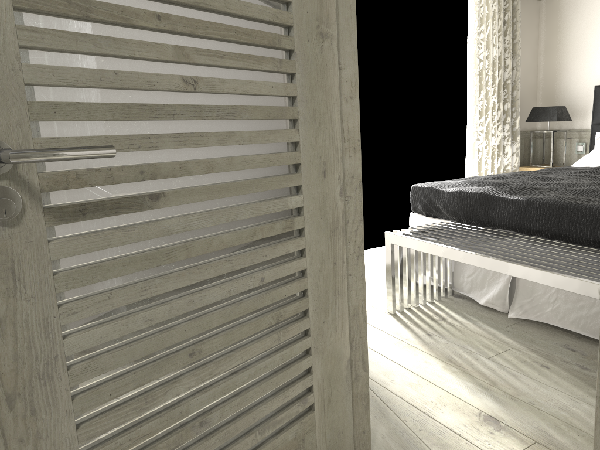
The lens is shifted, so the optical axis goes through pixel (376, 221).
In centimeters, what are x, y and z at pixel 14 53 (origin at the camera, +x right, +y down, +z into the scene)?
(-64, -30, 90)

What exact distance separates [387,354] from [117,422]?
1.88 metres

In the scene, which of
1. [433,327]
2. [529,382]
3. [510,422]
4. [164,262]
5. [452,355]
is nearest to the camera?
[164,262]

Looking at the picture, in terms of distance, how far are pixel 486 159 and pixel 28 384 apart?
5.37 m

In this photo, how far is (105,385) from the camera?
1095 mm

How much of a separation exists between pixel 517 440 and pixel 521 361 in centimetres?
71

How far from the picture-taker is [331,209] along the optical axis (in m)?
1.68

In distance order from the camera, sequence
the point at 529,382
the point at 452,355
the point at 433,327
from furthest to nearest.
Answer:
the point at 433,327
the point at 452,355
the point at 529,382

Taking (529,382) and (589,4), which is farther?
(589,4)

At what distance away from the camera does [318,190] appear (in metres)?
1.62

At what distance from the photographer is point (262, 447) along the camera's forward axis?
151cm

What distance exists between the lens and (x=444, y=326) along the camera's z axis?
3235mm

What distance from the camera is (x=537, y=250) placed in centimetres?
281

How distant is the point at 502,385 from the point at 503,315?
94cm

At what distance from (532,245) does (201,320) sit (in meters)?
2.16

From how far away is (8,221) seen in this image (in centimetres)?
91

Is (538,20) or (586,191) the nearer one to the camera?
(586,191)

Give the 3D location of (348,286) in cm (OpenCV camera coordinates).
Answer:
(-10, 23, 183)

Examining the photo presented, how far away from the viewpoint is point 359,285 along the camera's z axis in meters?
1.85

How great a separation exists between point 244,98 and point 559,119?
5044 millimetres

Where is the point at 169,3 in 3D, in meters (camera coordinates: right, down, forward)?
(-0.47, -0.50, 1.16)

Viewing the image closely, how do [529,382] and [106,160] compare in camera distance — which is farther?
[529,382]

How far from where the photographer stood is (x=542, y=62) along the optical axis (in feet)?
20.7
